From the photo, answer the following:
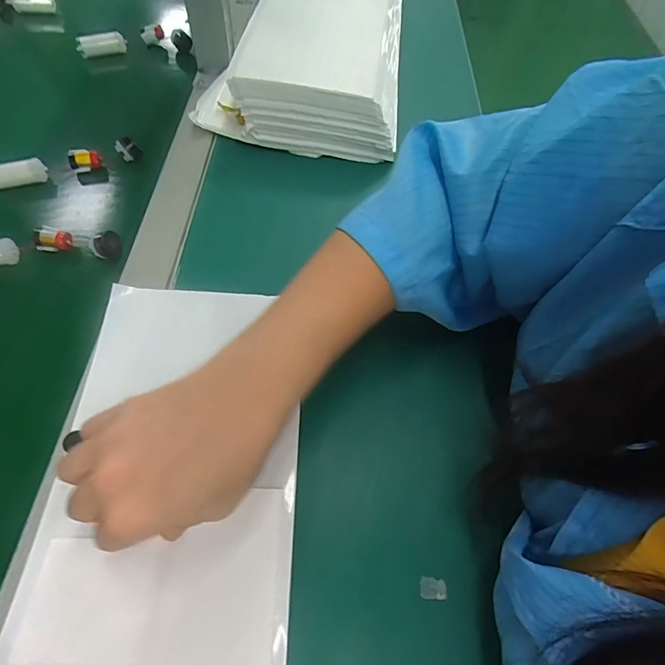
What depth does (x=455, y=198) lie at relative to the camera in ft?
0.82

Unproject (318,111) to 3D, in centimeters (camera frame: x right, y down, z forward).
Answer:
(-1.3, -21.4, 41.4)

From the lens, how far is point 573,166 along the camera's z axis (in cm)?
21.2

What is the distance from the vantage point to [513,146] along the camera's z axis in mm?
237

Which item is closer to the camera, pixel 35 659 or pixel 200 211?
pixel 35 659

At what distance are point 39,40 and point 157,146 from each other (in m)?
0.21

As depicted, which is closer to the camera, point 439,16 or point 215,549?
point 215,549

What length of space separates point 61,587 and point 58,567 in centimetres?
1.2

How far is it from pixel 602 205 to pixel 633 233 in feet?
0.07

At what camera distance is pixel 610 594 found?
0.577ft

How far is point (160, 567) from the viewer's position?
249 mm

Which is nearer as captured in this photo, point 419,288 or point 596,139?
point 596,139

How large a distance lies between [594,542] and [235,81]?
0.45 meters

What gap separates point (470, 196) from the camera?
0.809 ft

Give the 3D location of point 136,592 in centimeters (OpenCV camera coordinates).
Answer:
(-11.0, 14.7, 24.1)

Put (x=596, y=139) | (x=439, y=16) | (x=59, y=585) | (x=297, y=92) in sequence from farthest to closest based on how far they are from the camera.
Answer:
(x=439, y=16), (x=297, y=92), (x=59, y=585), (x=596, y=139)

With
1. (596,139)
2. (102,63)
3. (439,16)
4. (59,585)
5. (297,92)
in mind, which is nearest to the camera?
(596,139)

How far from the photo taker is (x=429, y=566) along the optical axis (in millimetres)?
292

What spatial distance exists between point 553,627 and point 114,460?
0.695 feet

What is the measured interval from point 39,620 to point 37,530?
0.05 metres

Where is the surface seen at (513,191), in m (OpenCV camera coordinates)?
(0.098, -0.076, 0.230)

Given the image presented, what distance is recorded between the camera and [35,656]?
0.715ft

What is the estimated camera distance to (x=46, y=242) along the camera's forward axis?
359 mm
